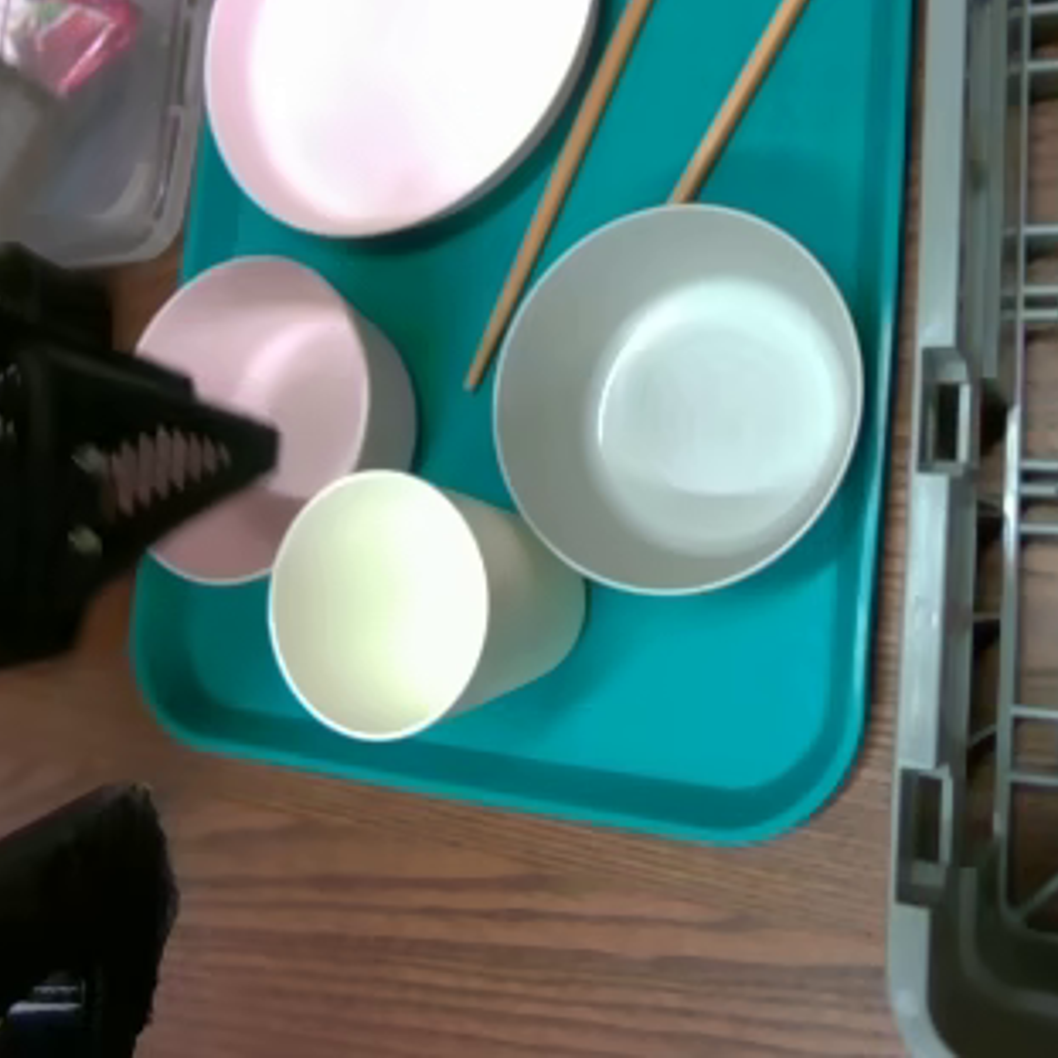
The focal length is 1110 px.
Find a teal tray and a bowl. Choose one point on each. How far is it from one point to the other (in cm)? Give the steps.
Teal tray: pixel (682, 736), depth: about 36.7 cm
Bowl: pixel (682, 348), depth: about 37.9 cm
Difference in the image plane: about 13.0 cm
Depth difference = 37.9 - 36.7 = 1.2 cm
Straight-line distance = sqrt(difference in the image plane^2 + depth difference^2) = sqrt(13.0^2 + 1.2^2) = 13.1 cm
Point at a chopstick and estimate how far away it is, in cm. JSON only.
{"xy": [614, 59], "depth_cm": 40.5}
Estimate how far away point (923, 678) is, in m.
0.243
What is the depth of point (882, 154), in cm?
36.7
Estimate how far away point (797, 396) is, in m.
0.363
